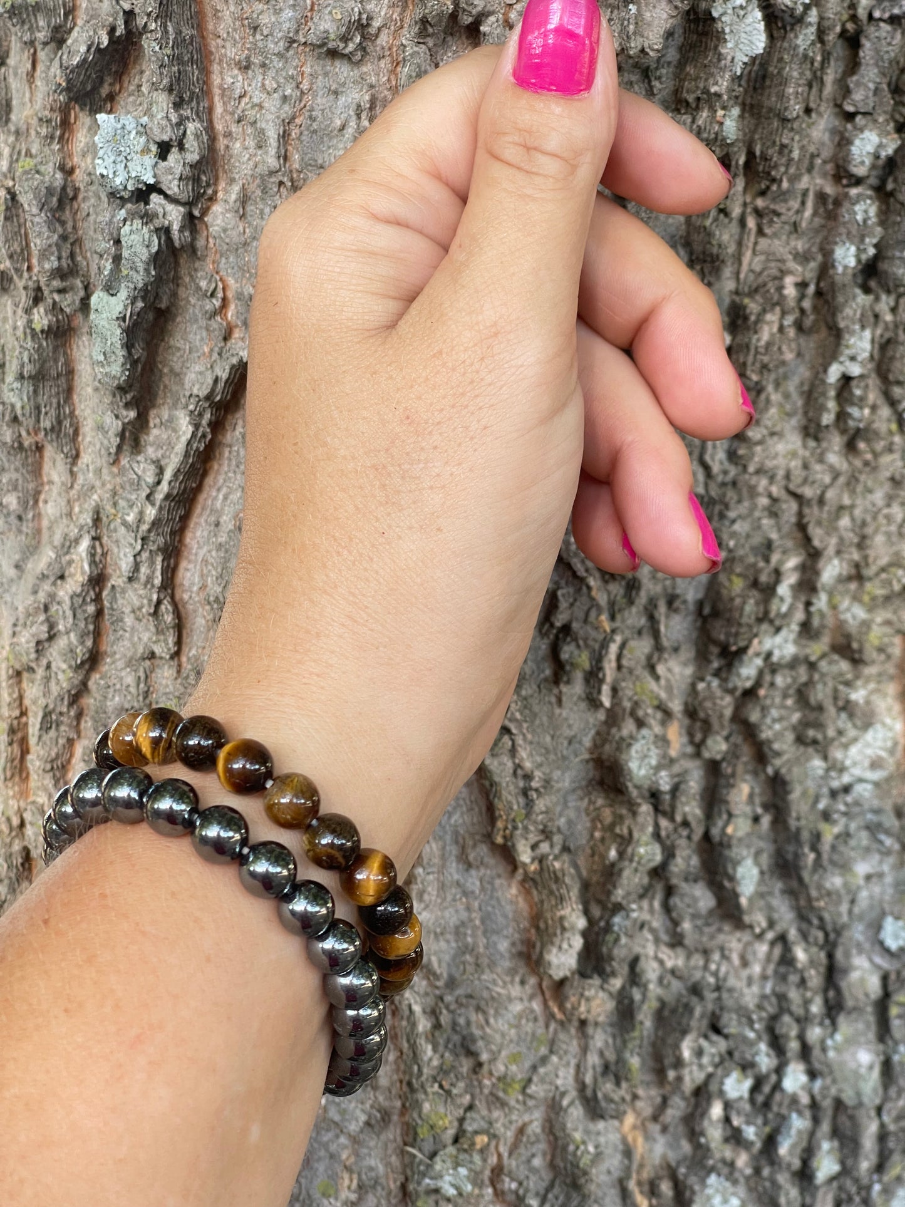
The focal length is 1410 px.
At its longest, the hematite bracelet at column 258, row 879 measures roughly 0.06 meters.
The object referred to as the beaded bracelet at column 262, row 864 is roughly 0.06 meters long.
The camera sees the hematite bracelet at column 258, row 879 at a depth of 0.21 meters.
